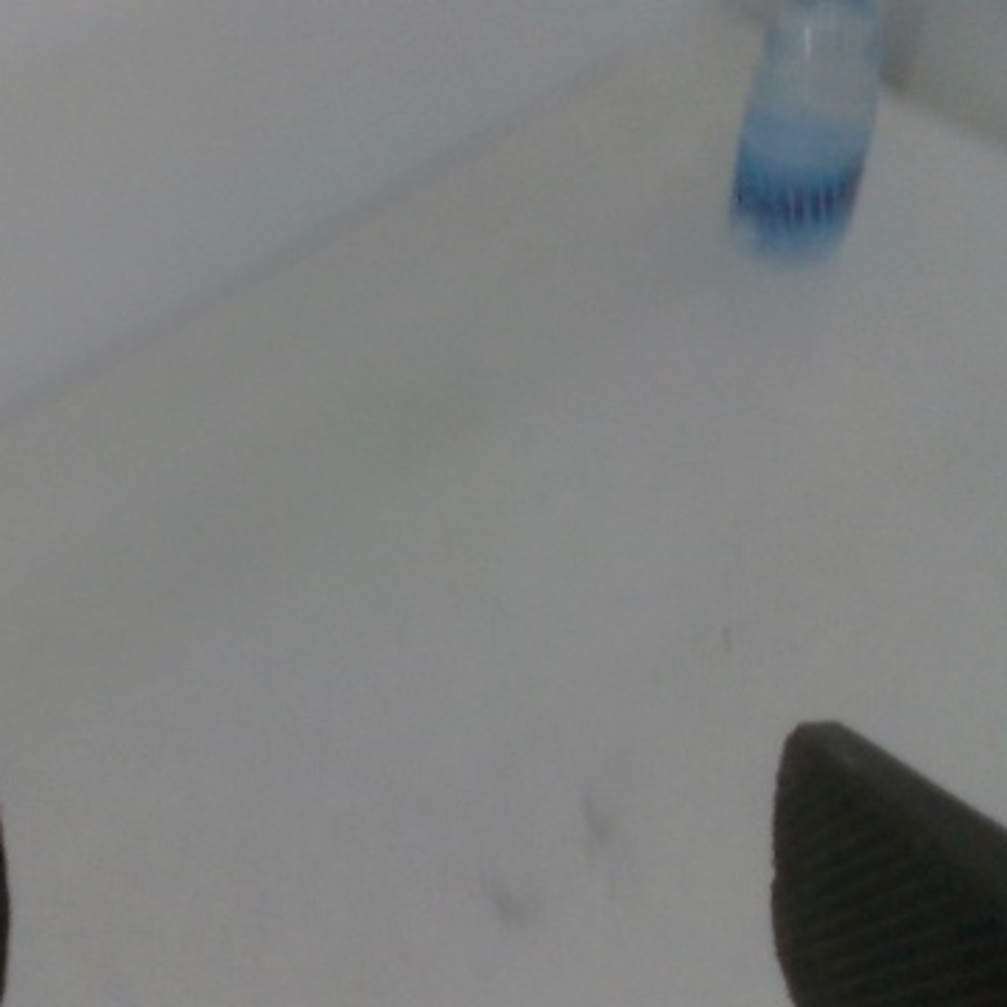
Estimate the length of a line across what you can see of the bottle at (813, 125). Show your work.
Actual span ≈ 6.6 cm
Opposite edges: (744, 114), (871, 135)
Span in pixels = √((871 - 744)² + (135 - 114)²) = 129 px
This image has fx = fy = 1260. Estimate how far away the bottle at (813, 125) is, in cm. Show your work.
Distance from the camera = focal length × actual span / span in pixels = 1260 × 6.6 / 129 = 64.5 cm
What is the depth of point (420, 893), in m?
0.498
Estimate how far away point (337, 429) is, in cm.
67.2
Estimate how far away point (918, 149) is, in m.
0.742
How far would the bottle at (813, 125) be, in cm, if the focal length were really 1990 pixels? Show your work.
Distance from the camera = focal length × actual span / span in pixels = 1990 × 6.6 / 129 = 101.8 cm
